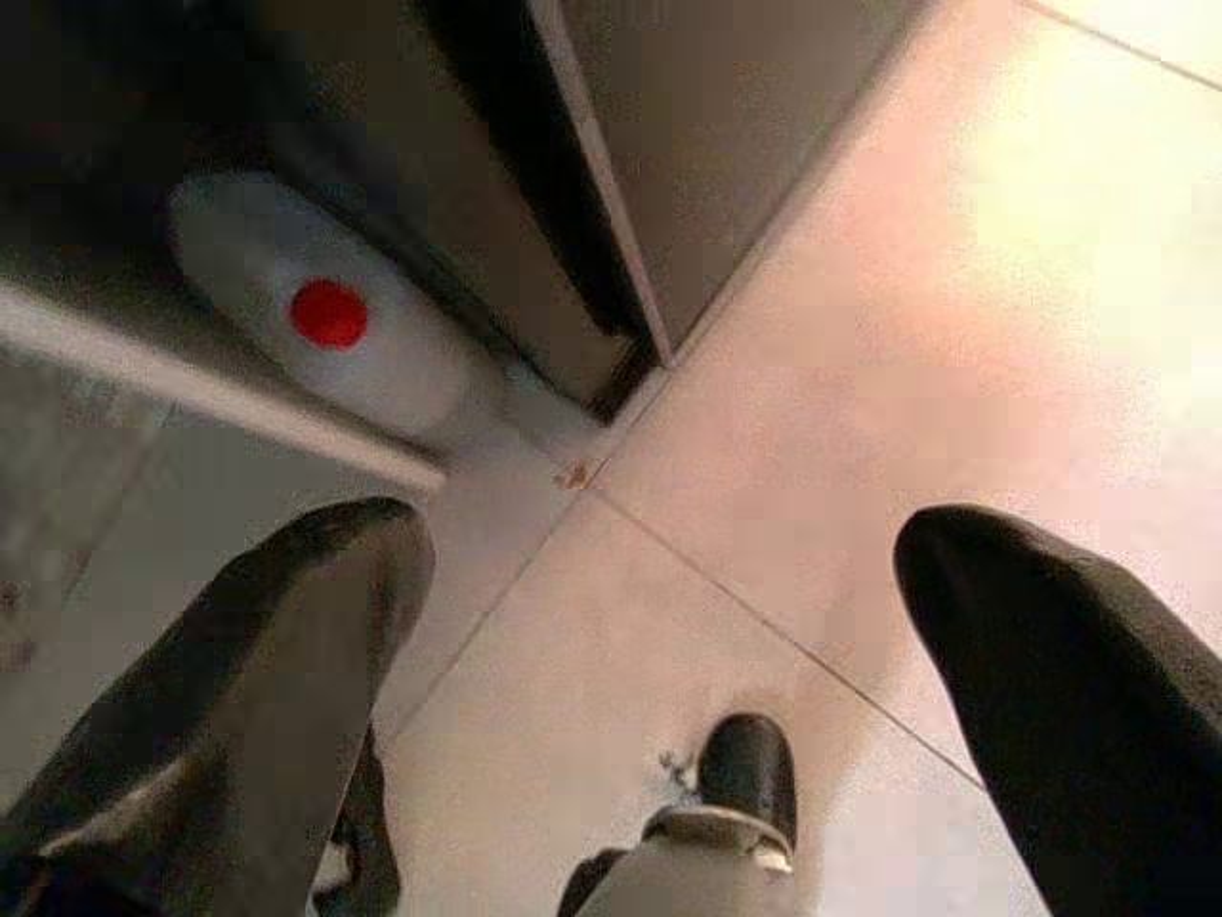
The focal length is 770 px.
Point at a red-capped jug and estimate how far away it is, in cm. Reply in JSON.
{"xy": [344, 337], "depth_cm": 47.2}
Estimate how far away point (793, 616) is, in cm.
60.9
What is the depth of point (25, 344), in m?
0.30
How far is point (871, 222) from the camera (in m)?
0.65
